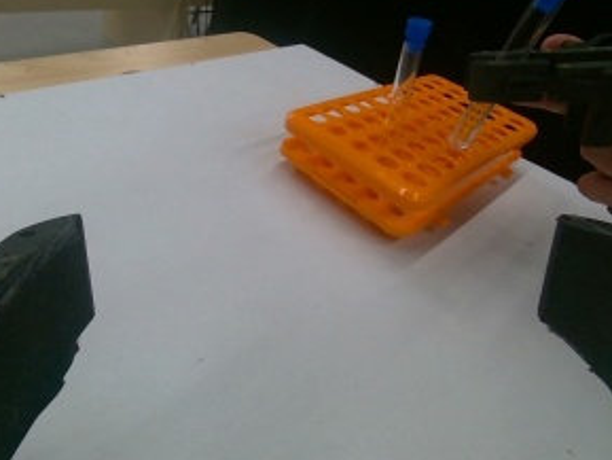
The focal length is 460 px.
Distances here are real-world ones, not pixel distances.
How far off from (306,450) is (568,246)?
6.16 inches

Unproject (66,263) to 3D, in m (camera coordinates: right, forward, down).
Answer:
(-0.042, 0.077, 0.006)

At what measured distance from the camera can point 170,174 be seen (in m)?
0.328

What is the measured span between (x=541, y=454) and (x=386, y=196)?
0.164m

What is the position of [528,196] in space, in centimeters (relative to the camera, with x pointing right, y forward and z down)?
(20.6, 44.6, -3.2)

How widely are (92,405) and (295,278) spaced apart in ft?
0.440

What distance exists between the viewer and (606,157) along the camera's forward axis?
0.964 feet

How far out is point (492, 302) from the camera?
1.041 feet

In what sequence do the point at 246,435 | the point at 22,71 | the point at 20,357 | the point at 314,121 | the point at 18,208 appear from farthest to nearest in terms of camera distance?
the point at 22,71 > the point at 314,121 > the point at 18,208 > the point at 246,435 > the point at 20,357

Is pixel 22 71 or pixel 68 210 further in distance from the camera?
pixel 22 71

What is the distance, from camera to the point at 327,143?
329 millimetres

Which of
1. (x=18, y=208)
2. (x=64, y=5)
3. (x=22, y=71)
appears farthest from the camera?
(x=64, y=5)

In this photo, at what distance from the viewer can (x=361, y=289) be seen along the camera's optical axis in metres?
0.292

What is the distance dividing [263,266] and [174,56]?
1.209 feet

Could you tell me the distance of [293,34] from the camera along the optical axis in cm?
140.6

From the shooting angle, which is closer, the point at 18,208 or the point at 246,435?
the point at 246,435

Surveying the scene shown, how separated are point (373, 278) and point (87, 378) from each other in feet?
0.588

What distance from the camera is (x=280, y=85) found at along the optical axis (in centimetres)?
49.6

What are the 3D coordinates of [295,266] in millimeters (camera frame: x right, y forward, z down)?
(-7, 292, 23)

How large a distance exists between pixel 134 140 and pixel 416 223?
221 mm

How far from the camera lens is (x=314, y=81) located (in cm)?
52.9

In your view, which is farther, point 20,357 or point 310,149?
point 310,149

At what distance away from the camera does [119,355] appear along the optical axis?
0.695ft
